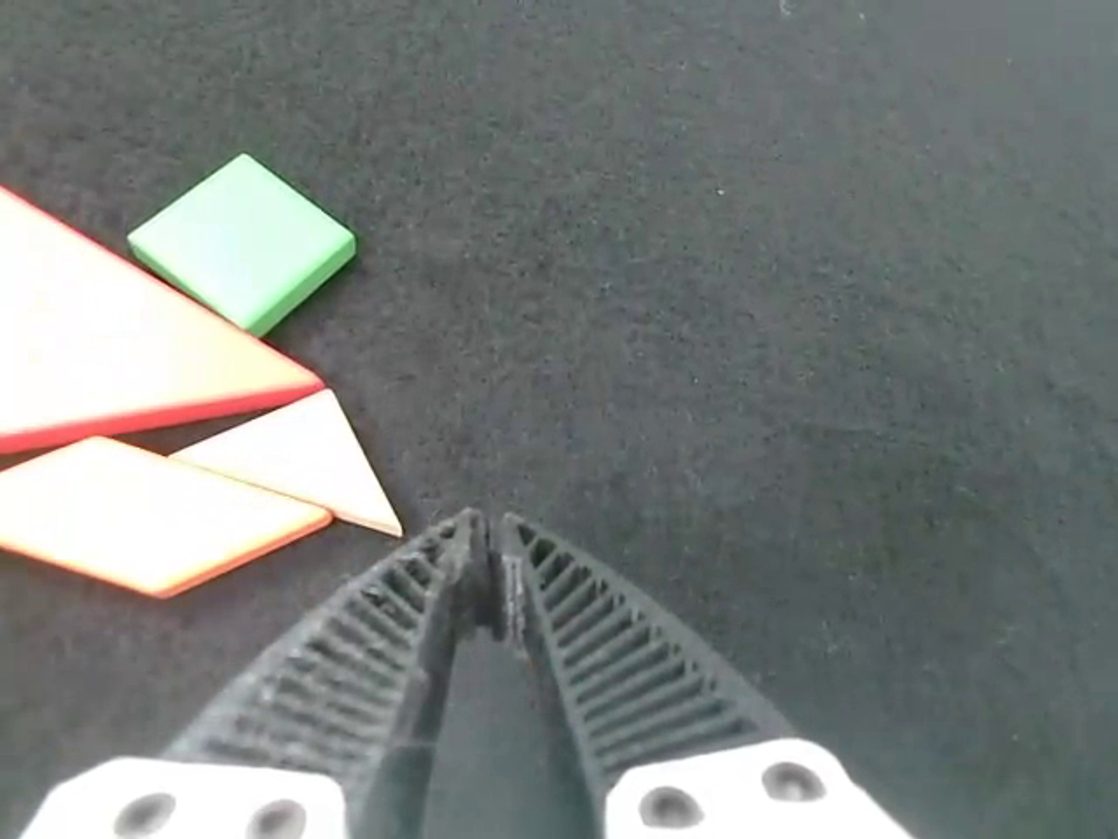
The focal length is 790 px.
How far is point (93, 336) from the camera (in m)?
0.164
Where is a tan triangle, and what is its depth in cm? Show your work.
Pixel: (299, 458)
Endpoints: (286, 496), (324, 390)
Apparent span = sqrt((324 - 286)^2 + (496 - 390)^2) = 113 px
Actual span: about 2.3 cm
Distance = focal length * actual span / apparent span = 790 * 2.3 / 113 = 16.1 cm
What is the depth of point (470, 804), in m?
0.146
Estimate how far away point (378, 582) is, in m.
0.106
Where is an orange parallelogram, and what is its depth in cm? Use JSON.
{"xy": [142, 511], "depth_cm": 15.1}
